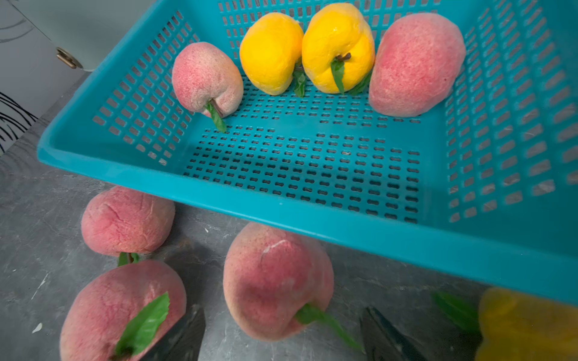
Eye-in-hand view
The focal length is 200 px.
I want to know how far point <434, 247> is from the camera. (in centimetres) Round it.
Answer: 7 centimetres
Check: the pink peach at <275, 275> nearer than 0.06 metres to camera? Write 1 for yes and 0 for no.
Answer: 0
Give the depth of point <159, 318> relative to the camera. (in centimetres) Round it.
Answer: 13 centimetres
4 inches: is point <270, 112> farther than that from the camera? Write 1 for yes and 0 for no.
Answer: 1
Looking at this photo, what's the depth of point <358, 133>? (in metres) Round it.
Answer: 0.22 metres
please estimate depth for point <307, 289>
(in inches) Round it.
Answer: 4 inches
